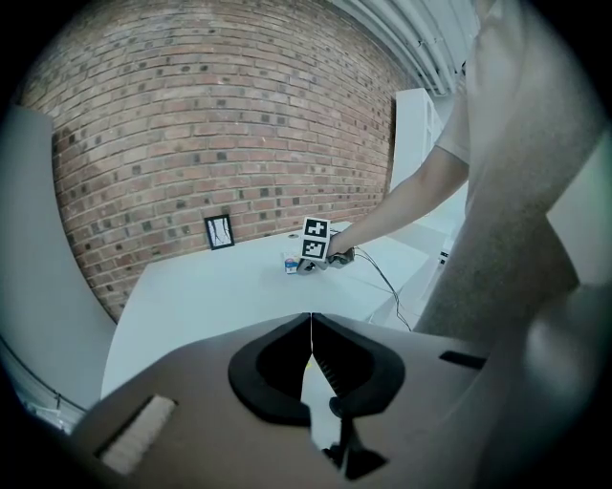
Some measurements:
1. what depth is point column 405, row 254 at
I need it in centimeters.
Approximately 62.0cm.
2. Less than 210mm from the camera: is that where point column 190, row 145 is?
No.
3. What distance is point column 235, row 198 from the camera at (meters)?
Approximately 0.613m.
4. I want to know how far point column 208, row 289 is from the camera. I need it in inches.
Approximately 15.1in.
